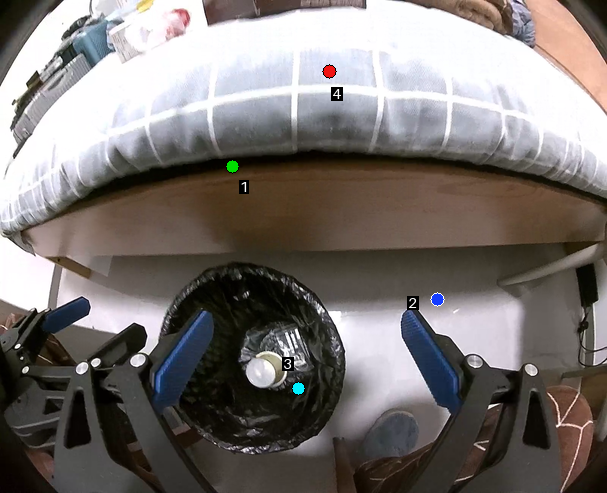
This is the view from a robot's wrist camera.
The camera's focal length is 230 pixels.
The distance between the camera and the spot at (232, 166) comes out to 7.3 inches.
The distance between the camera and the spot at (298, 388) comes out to 16.6 inches.
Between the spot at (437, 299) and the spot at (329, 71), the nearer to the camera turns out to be the spot at (329, 71).
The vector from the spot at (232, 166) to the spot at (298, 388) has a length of 17.2 inches.
